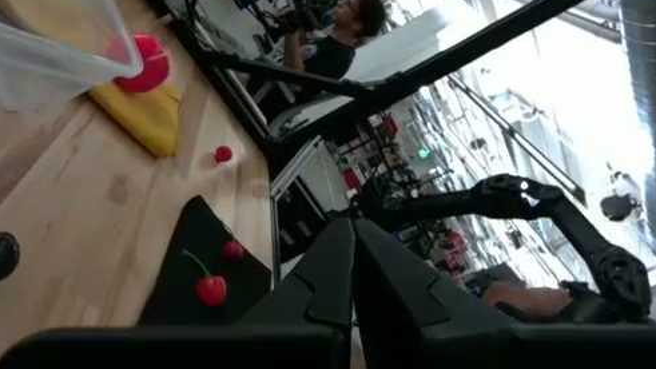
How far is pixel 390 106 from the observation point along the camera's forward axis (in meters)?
0.799

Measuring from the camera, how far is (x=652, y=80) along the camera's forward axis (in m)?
2.279

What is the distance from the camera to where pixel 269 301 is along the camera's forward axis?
0.065 m

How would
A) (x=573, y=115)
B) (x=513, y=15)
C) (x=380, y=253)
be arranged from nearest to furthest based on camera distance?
(x=380, y=253)
(x=513, y=15)
(x=573, y=115)

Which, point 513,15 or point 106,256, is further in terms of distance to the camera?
point 513,15

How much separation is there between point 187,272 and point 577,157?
4159 millimetres

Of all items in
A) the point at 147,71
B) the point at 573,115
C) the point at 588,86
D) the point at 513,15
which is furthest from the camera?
the point at 573,115

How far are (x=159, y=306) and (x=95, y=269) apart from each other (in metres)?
0.058

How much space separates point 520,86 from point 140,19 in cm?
426.7

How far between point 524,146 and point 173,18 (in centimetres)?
421.3

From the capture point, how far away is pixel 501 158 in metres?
4.420

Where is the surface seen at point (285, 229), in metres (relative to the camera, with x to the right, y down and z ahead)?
(-0.092, 0.095, 0.926)

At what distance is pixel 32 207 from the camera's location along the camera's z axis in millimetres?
273

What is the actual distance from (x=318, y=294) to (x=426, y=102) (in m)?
4.564

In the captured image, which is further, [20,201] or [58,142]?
[58,142]

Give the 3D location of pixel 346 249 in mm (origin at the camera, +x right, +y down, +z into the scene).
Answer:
(4, 13, 86)

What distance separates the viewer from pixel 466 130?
174.58 inches

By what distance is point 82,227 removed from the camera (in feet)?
0.998

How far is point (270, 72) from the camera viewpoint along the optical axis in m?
0.741

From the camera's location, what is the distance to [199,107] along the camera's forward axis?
0.634 m

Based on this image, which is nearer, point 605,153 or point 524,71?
point 605,153

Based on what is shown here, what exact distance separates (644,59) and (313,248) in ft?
9.151

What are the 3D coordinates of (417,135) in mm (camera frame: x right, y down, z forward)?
(913, -501, 4444)
